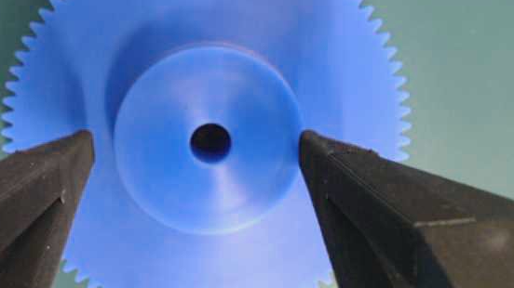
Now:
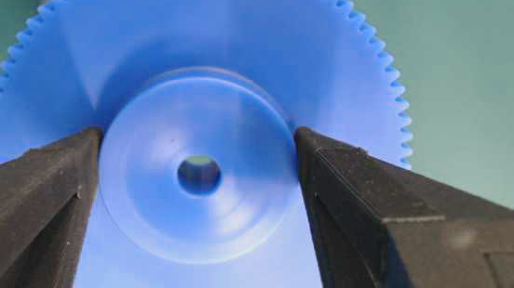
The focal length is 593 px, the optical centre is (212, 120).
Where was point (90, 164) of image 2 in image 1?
moved
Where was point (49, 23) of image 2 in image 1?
moved
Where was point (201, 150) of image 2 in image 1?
moved
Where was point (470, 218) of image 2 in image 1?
on the gripper
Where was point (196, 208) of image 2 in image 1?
moved
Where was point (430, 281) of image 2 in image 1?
on the gripper
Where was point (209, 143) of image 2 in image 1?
moved
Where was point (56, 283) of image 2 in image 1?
on the gripper
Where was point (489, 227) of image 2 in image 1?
on the gripper
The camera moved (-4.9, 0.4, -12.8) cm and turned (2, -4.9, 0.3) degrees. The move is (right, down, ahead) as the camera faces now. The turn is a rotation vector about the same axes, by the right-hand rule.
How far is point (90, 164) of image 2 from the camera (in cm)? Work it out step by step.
Match in image 1: it moved, so can't triangulate
Depth by eye ≈ 15.5 cm
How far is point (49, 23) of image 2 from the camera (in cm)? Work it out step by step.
Match in image 1: it moved, so can't triangulate
Depth by eye ≈ 15.9 cm
